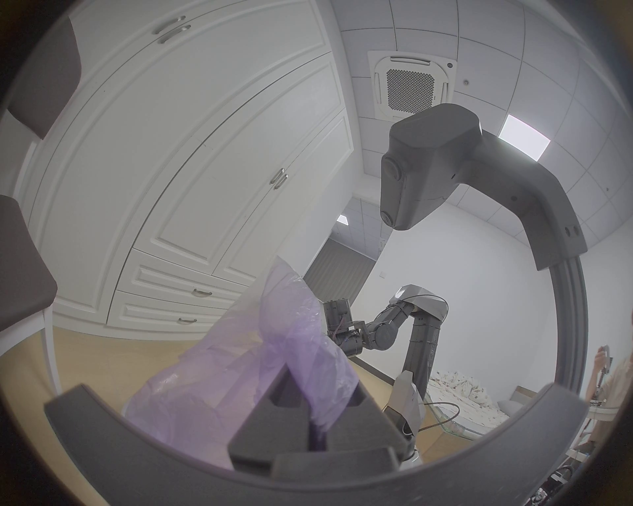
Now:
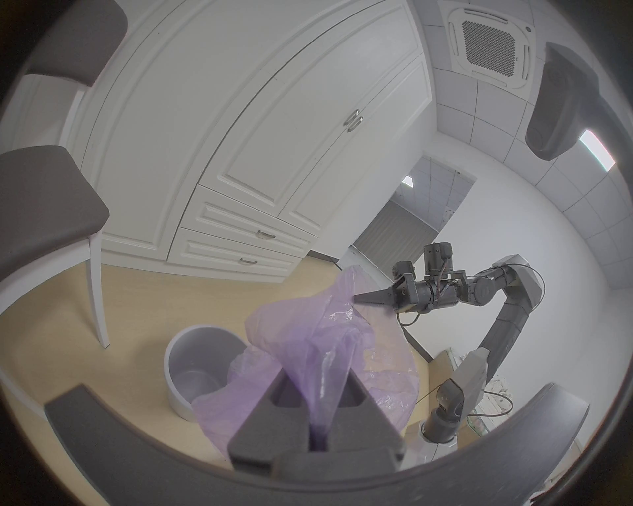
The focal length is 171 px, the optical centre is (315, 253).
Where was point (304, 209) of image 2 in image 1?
[238, 264]
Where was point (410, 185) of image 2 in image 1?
[345, 223]
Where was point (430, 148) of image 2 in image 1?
[358, 189]
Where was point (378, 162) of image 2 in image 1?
[307, 212]
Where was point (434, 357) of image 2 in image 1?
[395, 378]
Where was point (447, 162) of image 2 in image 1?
[374, 200]
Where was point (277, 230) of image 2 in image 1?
[213, 286]
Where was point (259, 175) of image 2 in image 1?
[190, 236]
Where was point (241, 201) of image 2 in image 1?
[174, 262]
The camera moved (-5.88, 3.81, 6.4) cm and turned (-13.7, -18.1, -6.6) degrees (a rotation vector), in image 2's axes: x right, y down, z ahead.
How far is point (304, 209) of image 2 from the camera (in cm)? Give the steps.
Match in image 1: (238, 264)
Lens distortion: small
With the camera's turn undone = (238, 264) rotated by (13.7, 18.1, 6.6) degrees = (298, 218)
Disparity in y = 218 - 209 = 9 px, too small to triangulate
Depth by eye: about 90.1 cm
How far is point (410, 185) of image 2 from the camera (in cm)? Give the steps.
Match in image 1: (345, 223)
Lens distortion: too large to triangulate
Depth by eye: about 452.6 cm
